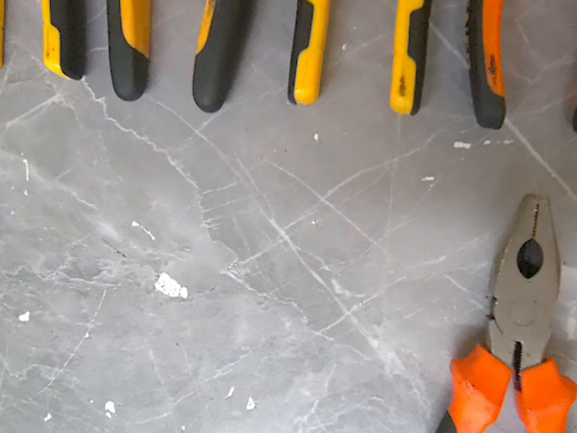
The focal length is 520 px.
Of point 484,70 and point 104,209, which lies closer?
point 484,70

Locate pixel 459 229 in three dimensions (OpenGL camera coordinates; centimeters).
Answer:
(6.8, -0.5, -20.1)

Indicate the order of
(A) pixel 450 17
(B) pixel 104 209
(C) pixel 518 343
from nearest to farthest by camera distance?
(C) pixel 518 343
(A) pixel 450 17
(B) pixel 104 209

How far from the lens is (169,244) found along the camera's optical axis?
225 mm

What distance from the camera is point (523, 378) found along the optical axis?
178 mm

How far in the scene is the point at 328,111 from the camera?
0.697 ft

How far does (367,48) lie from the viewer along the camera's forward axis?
0.688 ft

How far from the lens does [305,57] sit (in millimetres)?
199

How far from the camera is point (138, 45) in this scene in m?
0.217

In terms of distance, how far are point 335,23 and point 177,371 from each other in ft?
0.492

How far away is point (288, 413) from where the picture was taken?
0.212m

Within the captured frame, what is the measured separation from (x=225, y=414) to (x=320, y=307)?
0.198 ft

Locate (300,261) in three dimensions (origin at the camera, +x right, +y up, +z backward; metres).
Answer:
(0.006, -0.018, -0.213)

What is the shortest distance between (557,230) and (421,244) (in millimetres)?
51

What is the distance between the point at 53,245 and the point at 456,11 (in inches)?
7.57

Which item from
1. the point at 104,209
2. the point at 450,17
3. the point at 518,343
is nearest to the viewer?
the point at 518,343

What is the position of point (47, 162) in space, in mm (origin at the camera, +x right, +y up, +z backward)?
(-105, 21, -237)

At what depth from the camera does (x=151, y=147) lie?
22.8 centimetres

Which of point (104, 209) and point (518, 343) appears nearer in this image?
point (518, 343)

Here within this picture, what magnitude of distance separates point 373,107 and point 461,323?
0.087m

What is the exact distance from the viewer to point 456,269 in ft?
0.658

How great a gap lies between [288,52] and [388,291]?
99 millimetres
